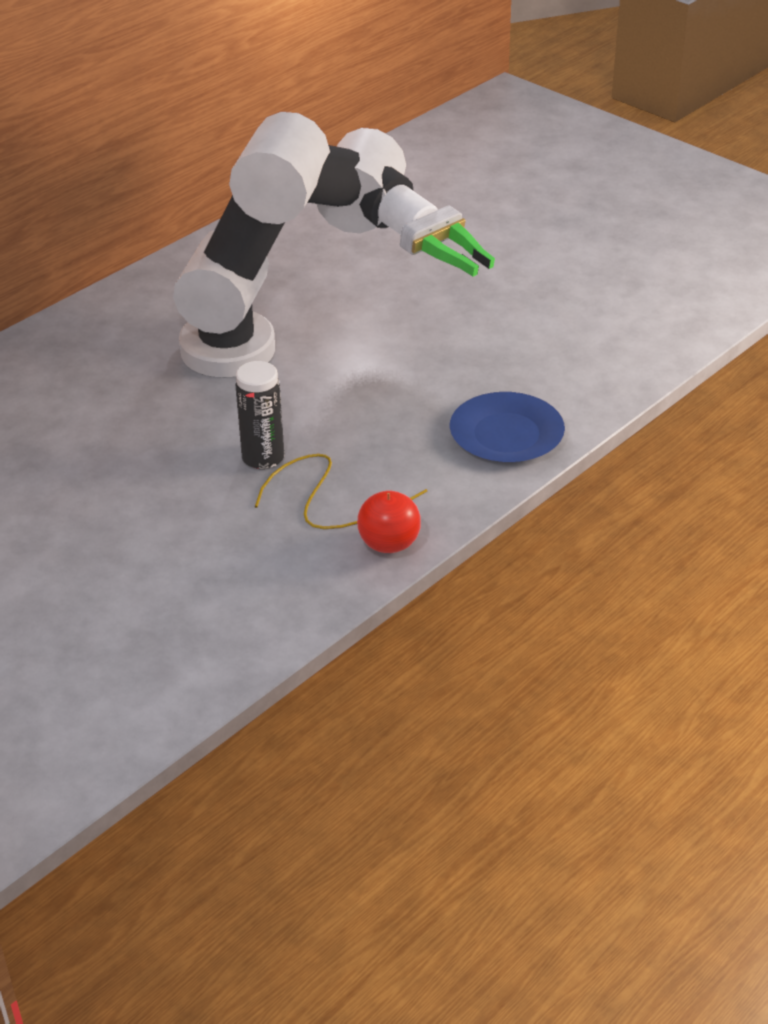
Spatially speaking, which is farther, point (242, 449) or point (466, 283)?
point (466, 283)

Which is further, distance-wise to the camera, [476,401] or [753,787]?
[753,787]

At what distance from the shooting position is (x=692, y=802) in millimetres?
2606

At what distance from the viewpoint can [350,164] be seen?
7.678ft

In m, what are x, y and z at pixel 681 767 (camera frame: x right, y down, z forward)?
(0.483, 0.415, 2.661)

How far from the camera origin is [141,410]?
2.397m

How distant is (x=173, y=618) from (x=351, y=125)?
123.2 cm

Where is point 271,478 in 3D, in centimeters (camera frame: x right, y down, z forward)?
(-15.6, -4.6, 227.1)

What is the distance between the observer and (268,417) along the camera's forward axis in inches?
87.69

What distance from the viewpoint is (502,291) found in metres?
2.625

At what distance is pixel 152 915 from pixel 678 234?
139.2cm

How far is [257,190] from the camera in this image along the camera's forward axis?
2238 millimetres

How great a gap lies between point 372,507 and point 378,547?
0.173ft

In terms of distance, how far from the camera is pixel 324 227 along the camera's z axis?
2.782 meters

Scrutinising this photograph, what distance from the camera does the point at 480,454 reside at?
2285 millimetres

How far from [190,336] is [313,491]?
1.267 feet

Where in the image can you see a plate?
(507, 426)

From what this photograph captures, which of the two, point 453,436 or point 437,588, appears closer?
point 453,436
